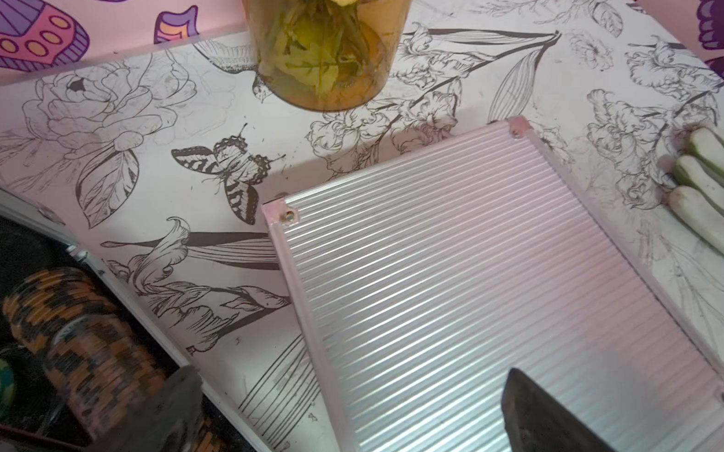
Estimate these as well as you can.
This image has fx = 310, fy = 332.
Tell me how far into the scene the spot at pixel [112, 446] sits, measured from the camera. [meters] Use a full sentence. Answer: The estimated depth of the spot at pixel [112, 446] from the camera is 0.062 m.
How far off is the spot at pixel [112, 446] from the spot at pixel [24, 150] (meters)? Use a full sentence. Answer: The spot at pixel [24, 150] and the spot at pixel [112, 446] are 0.298 m apart.
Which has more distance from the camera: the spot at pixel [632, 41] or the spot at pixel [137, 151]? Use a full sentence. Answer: Checking the spot at pixel [137, 151] against the spot at pixel [632, 41], the farther from the camera turns out to be the spot at pixel [632, 41].
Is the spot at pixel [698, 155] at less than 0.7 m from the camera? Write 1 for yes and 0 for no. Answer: 1
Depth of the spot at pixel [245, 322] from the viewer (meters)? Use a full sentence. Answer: From where the picture was taken, the spot at pixel [245, 322] is about 0.216 m away.
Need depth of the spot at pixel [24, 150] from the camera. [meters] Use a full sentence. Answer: Relative to the camera, the spot at pixel [24, 150] sits at a depth of 0.237 m.
